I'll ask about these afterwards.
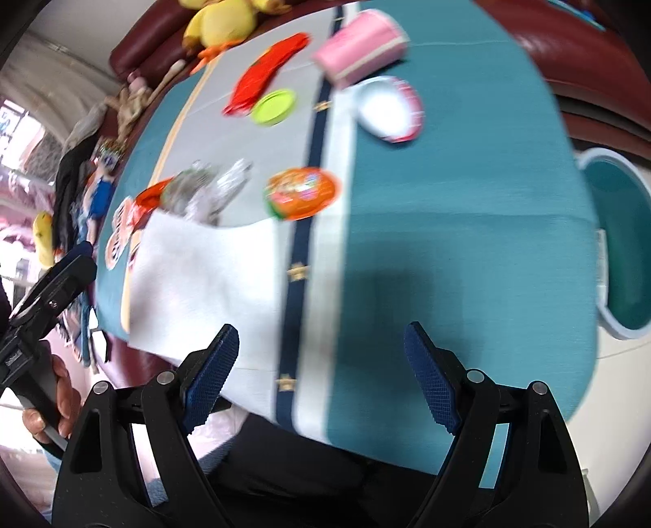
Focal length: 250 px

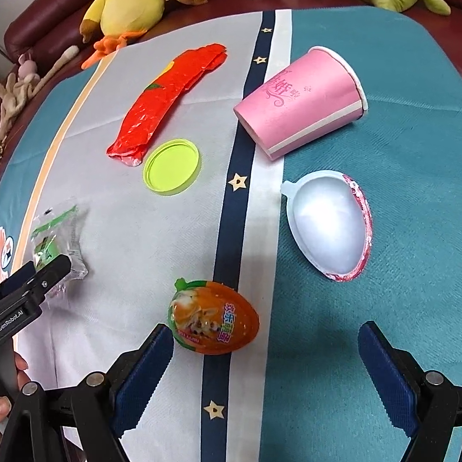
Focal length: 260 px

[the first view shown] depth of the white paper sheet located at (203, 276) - 0.202 meters
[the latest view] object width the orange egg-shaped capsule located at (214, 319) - 0.065 meters
